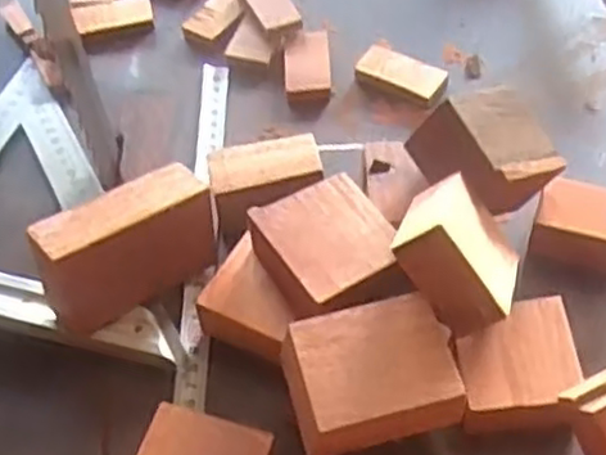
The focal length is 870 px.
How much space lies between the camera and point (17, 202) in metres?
0.511

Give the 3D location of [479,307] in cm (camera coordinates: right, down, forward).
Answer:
(7.8, 3.6, 37.9)

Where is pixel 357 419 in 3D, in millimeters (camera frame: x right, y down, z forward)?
(23, 80, 356)

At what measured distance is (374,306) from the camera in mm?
387

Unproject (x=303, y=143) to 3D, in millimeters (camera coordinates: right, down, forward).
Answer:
(1, -47, 489)

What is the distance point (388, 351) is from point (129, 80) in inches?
11.31

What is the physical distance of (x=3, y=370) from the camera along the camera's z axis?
1.424 ft

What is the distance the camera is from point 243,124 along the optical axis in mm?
540

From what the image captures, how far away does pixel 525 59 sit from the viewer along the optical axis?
561 millimetres

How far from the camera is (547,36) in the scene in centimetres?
57.6

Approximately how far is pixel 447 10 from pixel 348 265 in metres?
0.271

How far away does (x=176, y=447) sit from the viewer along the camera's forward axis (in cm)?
37.9

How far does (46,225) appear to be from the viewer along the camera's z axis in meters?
0.410

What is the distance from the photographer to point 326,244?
0.409 meters
